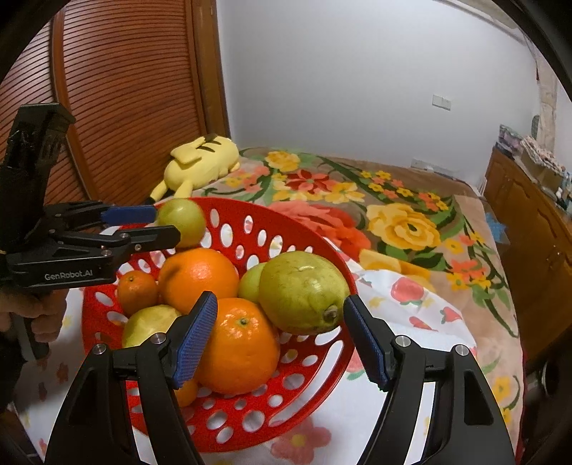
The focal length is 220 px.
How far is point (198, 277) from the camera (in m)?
0.181
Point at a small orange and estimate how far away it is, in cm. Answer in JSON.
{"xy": [241, 354], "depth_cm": 12.2}
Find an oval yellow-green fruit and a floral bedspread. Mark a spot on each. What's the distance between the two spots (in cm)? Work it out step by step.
Oval yellow-green fruit: at (302, 293), depth ≈ 12.0 cm
Floral bedspread: at (414, 223), depth ≈ 73.6 cm
Offset in the image plane ≈ 50.9 cm
Depth offset = 73.6 − 12.0 = 61.6 cm
Straight-line distance = √(offset in the image plane² + depth offset²) = √(50.9² + 61.6²) = 79.9 cm
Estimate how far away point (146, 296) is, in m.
0.169
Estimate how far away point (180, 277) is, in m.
0.179
